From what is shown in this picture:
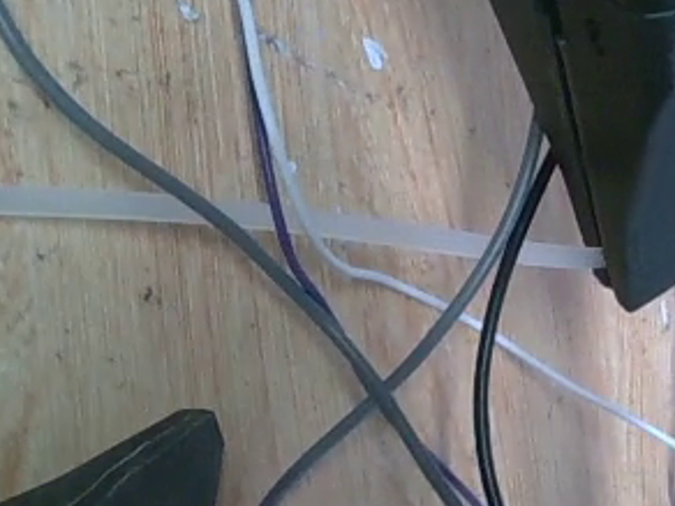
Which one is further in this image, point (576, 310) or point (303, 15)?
point (576, 310)

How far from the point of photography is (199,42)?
17.5cm

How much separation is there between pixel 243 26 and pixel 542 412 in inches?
4.24

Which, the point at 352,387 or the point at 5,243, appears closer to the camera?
the point at 5,243

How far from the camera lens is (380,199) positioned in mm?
192

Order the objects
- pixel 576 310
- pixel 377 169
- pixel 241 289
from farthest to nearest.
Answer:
pixel 576 310
pixel 377 169
pixel 241 289

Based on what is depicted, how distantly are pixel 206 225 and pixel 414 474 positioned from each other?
6.6cm

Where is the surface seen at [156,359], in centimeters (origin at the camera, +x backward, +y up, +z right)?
(-16.1, -1.8, -3.0)

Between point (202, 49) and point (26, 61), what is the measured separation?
0.041 meters

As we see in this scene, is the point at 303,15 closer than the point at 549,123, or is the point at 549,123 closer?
the point at 549,123

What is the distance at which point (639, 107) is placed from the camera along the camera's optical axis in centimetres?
11.8

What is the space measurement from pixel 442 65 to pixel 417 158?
0.024 metres

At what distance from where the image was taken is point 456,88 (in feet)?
0.683

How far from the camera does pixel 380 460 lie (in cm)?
18.3

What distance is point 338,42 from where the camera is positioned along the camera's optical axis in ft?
0.629

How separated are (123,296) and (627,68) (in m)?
0.091

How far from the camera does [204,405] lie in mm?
164

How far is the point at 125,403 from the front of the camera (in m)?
0.157

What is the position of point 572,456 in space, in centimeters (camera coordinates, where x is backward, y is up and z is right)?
(-21.3, -5.0, 5.7)

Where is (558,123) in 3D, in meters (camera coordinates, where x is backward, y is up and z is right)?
(-0.152, 0.022, 0.037)

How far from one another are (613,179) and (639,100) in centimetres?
2.8

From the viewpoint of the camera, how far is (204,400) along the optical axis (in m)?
0.164

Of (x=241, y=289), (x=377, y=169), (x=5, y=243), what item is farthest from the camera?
(x=377, y=169)
